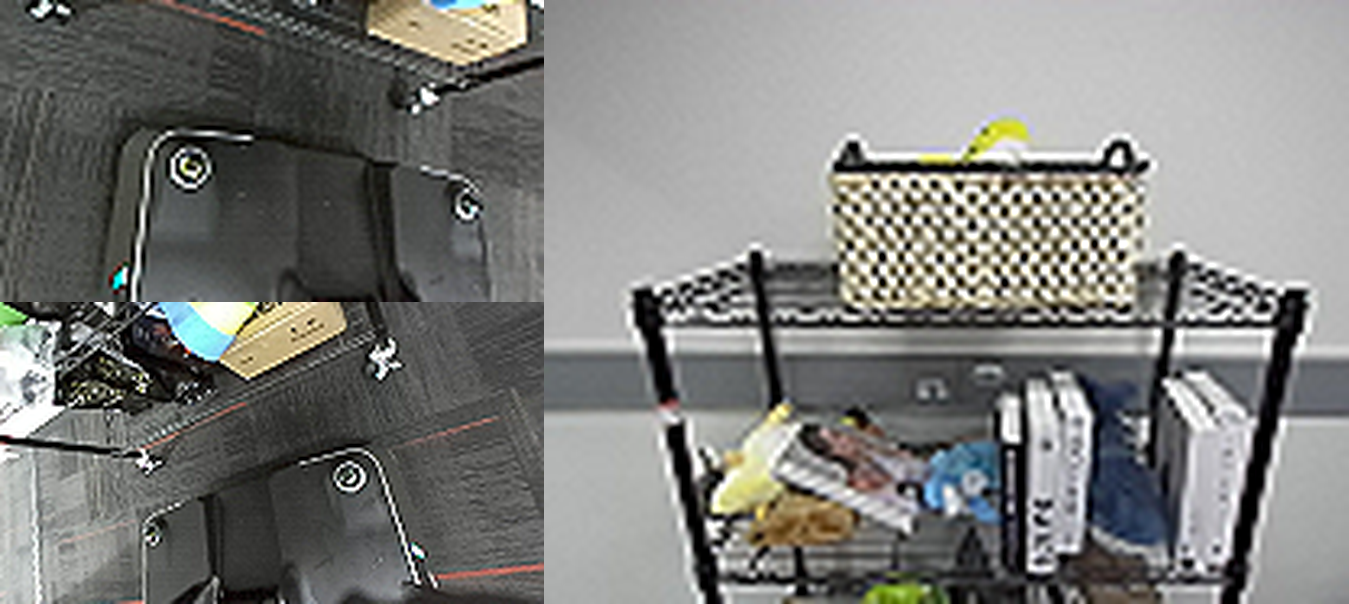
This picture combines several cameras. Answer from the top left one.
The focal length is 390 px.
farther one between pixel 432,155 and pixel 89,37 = pixel 432,155
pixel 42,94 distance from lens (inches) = 27.4
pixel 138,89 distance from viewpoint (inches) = 30.7
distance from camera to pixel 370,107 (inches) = 41.6
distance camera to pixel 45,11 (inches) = 26.1
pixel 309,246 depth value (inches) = 24.5
